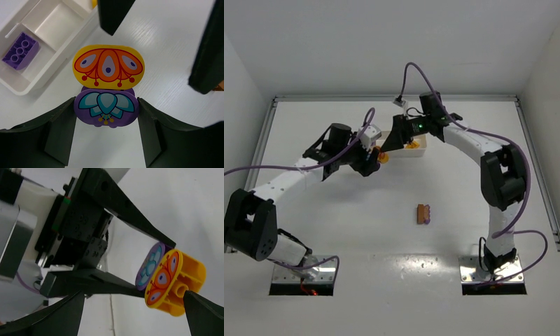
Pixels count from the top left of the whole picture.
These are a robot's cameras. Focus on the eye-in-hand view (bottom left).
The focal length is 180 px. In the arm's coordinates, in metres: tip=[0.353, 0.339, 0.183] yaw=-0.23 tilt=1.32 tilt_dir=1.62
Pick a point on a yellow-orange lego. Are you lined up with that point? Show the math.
Yellow-orange lego: at (176, 282)
Where the gripper would land if lowered straight down: (133, 294)
Gap right in the image ≈ 0.021 m
Gap up in the image ≈ 0.012 m
Image right, in the arm's axes = (cos(yaw), sin(yaw)) = (cos(-0.23), sin(-0.23)) = (0.974, -0.228)
Image up, in the arm's axes = (-sin(yaw), cos(yaw)) = (0.228, 0.974)
Move = gap right * image right + gap up * image up = 0.021 * (0.974, -0.228) + 0.012 * (0.228, 0.974) = (0.023, 0.007) m
Goal = tip + move = (0.353, 0.339) + (0.023, 0.007) = (0.376, 0.346) m
Distance to move = sqrt(0.023^2 + 0.007^2) = 0.024 m
Lined up (within 0.02 m)? 0.024 >= 0.02, so no
